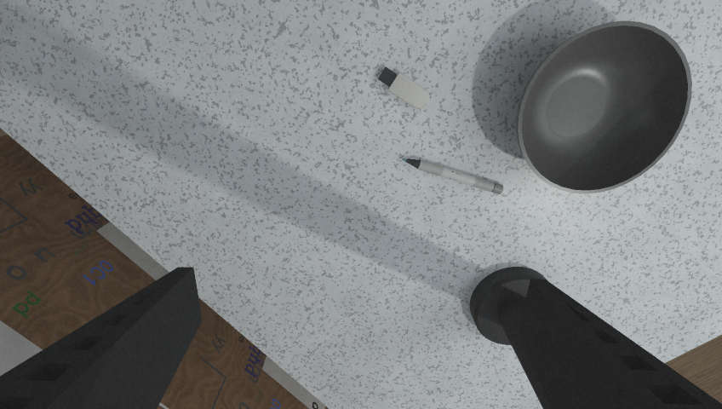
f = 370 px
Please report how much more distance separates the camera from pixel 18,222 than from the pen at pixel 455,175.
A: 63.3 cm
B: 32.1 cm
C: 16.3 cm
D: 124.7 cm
C
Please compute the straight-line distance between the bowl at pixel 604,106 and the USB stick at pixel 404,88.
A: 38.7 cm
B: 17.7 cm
B
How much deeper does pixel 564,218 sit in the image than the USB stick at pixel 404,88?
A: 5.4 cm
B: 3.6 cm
A
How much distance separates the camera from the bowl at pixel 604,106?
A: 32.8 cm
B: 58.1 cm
A
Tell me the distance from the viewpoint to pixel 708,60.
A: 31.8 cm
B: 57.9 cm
A
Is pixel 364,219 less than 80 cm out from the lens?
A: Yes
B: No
A
